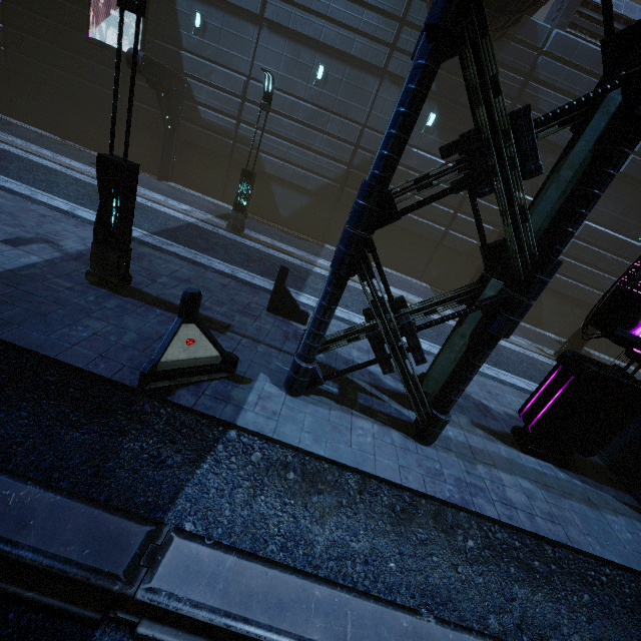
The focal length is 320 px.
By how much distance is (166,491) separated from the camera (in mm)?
4383

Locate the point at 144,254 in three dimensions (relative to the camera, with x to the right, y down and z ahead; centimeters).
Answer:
(-469, -175, 855)

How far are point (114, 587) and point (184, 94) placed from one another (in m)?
19.3

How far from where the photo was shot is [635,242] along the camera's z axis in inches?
644

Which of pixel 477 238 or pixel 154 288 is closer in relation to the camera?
pixel 154 288

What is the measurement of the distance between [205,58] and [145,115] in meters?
4.13

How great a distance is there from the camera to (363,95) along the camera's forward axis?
50.0ft

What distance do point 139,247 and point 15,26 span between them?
17.0 m

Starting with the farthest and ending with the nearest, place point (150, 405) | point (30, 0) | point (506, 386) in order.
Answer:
point (30, 0), point (506, 386), point (150, 405)

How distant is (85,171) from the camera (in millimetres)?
13320

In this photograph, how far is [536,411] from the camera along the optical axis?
21.8ft

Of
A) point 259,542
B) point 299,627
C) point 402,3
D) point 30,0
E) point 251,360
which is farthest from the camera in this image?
point 30,0

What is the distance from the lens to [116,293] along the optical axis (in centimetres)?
652

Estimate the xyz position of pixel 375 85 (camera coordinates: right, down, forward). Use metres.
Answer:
(2.56, -11.02, 15.03)

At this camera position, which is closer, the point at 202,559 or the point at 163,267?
the point at 202,559

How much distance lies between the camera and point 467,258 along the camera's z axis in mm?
17719

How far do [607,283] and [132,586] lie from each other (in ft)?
74.8

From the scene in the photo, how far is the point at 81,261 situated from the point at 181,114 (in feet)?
42.1

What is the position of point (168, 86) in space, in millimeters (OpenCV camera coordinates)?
(-6839, -10541, 14445)

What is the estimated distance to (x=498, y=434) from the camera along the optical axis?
279 inches

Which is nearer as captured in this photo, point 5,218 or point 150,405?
point 150,405

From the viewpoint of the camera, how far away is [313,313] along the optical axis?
17.8 feet

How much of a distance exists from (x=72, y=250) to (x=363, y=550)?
8472 millimetres
